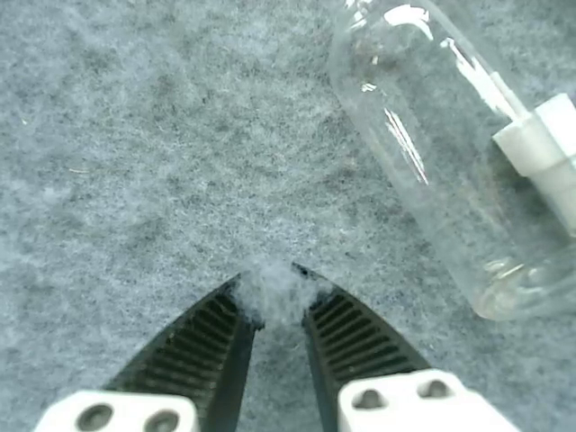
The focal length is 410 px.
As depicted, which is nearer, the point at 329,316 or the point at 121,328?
the point at 329,316

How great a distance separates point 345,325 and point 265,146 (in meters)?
0.068

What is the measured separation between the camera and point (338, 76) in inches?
5.59

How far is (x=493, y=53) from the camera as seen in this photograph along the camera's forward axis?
142mm

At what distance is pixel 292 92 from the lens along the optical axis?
14.2cm

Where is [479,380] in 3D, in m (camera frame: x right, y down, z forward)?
(0.063, 0.054, 0.134)

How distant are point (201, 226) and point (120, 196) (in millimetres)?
30

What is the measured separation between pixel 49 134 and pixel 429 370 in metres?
0.140

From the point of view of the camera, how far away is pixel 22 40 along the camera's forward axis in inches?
5.72

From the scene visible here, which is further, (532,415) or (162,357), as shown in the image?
(532,415)

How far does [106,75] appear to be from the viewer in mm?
143

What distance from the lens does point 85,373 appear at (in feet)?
0.444

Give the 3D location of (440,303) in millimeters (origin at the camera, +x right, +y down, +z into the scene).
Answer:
(51, 29, 135)

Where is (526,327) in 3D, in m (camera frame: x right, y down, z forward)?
(0.079, 0.037, 0.135)

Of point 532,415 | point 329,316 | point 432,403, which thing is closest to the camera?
point 432,403

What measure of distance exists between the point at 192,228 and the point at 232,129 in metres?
0.037

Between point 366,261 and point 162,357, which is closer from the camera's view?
point 162,357

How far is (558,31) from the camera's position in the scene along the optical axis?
14.3cm

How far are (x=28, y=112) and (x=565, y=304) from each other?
195 millimetres

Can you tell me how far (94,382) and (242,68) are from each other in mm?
117

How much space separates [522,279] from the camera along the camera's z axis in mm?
136

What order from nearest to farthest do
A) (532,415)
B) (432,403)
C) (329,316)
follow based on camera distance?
(432,403), (329,316), (532,415)

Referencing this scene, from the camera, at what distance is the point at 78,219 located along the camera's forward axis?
0.140 meters
